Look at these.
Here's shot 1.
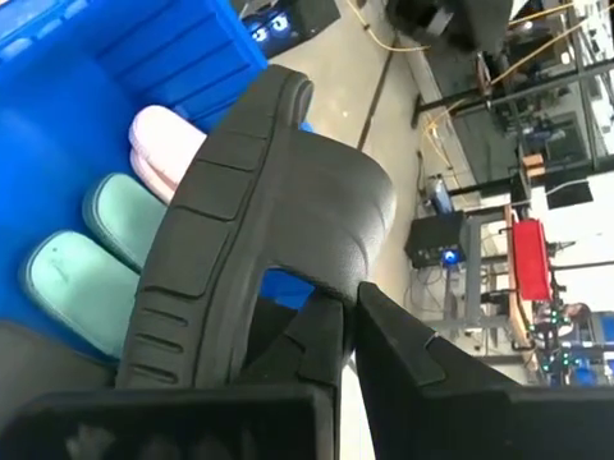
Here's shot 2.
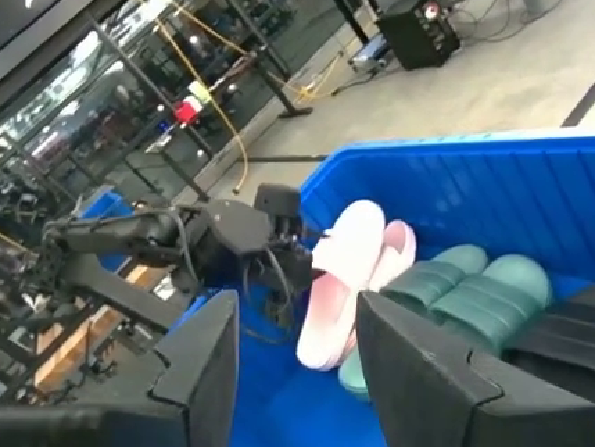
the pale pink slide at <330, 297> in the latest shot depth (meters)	0.60
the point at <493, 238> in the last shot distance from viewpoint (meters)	0.60
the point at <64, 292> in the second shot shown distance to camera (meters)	0.66
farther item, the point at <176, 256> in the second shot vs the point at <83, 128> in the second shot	point at <83, 128> in the second shot
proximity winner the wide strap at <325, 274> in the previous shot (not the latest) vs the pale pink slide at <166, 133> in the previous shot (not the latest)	wide strap
